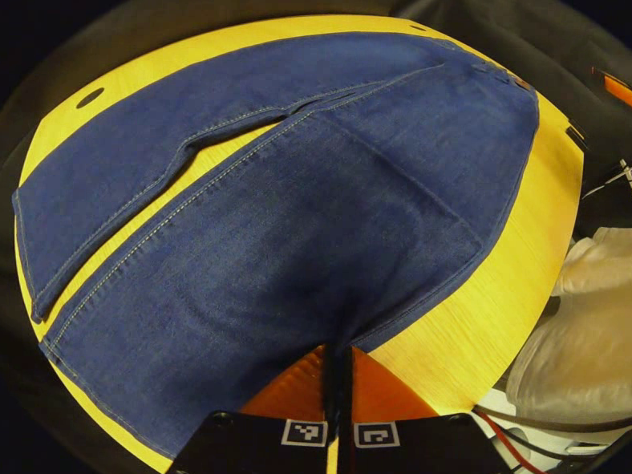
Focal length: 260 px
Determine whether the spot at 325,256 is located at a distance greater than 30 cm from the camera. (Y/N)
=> N.
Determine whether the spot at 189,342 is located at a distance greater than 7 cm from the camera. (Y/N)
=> Y.
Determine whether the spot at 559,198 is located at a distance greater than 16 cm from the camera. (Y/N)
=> Y.
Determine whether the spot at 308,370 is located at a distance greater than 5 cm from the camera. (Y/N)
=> Y.
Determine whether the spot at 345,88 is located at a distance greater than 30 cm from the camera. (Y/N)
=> N.
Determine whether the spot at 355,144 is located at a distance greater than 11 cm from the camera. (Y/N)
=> Y.
